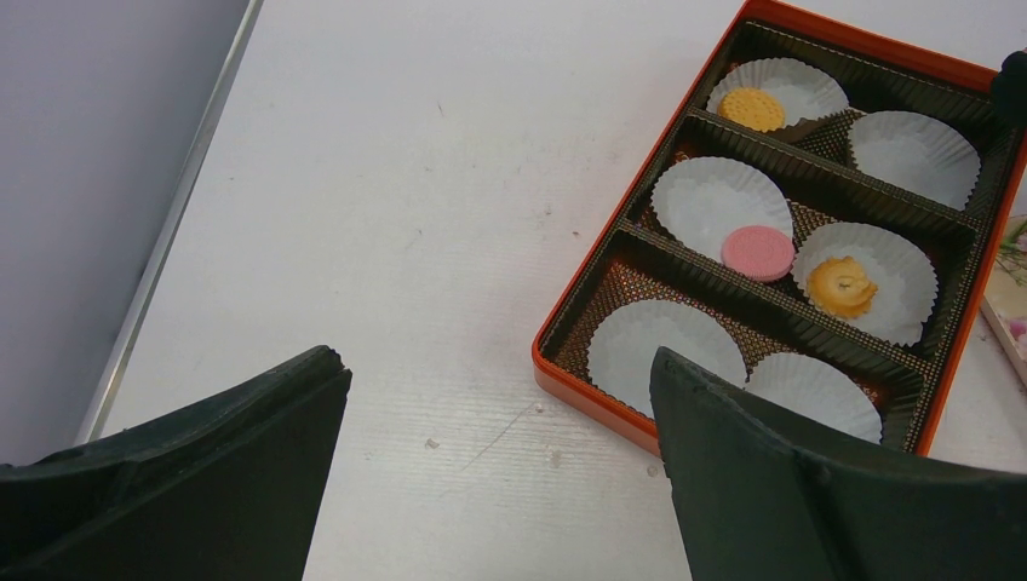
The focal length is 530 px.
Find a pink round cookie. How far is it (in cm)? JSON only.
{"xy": [757, 251], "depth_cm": 34.6}
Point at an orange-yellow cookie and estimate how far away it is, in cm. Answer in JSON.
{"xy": [750, 105], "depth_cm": 39.0}
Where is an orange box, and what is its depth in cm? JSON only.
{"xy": [893, 75], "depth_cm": 36.5}
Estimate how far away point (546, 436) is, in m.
0.328
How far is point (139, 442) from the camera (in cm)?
8.1
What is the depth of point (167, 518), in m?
0.074
